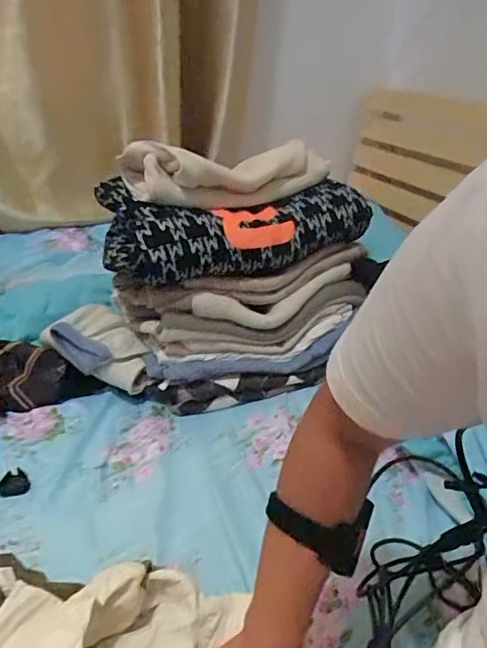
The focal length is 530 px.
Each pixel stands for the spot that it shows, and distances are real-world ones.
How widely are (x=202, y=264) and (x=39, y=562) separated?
42.5 cm

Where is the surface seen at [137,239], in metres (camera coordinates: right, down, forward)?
(-0.148, -0.119, 0.747)

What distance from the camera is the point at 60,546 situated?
646mm

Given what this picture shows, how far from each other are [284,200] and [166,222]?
222 mm

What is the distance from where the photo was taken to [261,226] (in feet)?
2.695

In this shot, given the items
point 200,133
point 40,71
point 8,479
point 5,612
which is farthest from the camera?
point 200,133

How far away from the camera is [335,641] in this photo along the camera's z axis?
53.5 centimetres

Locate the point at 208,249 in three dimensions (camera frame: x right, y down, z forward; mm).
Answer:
(-50, -108, 764)

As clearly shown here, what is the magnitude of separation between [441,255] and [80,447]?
25.82 inches

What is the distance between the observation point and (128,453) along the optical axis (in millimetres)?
768

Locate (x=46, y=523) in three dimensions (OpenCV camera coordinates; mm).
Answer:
(-242, 246, 671)

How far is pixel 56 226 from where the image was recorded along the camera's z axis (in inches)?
45.28

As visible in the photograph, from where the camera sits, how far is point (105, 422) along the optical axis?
0.819 m

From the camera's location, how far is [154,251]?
72.4cm

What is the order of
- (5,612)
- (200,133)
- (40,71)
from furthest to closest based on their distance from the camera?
1. (200,133)
2. (40,71)
3. (5,612)

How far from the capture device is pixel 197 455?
2.520 ft

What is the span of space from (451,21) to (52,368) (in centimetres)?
107.3

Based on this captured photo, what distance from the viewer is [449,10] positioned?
107.9cm

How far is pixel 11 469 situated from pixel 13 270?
406 millimetres

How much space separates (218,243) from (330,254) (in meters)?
0.230

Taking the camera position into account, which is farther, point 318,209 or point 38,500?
point 318,209

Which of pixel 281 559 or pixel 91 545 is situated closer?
pixel 281 559

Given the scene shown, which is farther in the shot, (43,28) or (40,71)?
(40,71)
